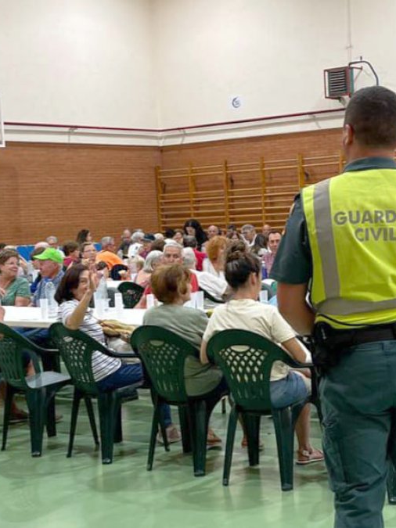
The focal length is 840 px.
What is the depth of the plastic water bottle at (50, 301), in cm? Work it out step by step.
Endpoints: (47, 281), (49, 318)
Actual span ≈ 30.6 cm
Apparent span = √((49 - 47)² + (318 - 281)²) = 37 px
Distance = focal length · actual span / apparent span = 840 · 30.6 / 37 = 694.7 cm
